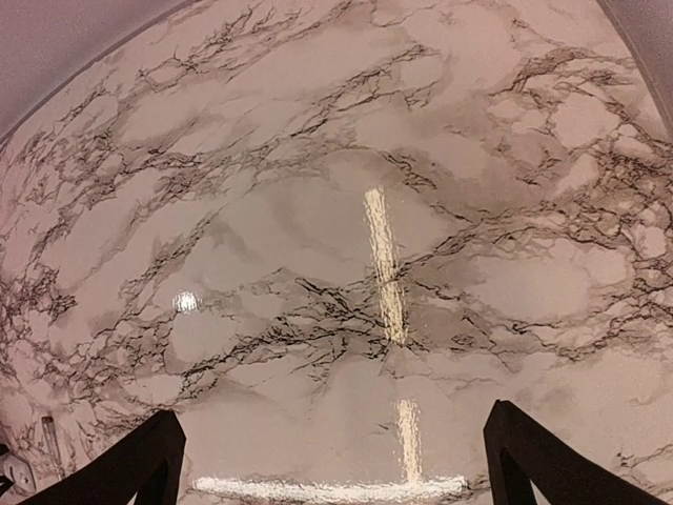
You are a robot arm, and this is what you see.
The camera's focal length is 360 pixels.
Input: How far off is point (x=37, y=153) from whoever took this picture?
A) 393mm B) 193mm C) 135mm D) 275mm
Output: A
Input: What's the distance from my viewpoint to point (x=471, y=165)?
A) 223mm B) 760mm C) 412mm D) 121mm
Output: A
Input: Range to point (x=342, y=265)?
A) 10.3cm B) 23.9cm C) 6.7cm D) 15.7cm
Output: B
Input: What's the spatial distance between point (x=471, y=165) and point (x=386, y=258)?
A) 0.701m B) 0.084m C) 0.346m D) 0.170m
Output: B
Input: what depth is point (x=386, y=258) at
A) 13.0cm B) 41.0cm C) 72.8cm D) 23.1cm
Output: D
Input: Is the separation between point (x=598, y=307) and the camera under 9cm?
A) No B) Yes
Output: A
